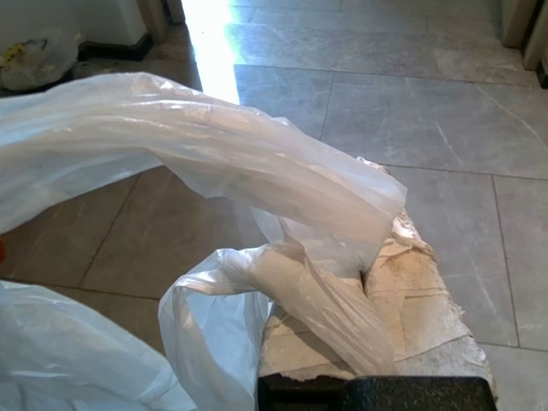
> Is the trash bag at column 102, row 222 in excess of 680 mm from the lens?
yes
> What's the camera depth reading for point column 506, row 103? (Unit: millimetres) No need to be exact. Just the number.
1130
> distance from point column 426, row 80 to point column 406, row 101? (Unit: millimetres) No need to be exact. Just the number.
123
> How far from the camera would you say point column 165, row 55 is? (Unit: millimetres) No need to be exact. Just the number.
1398
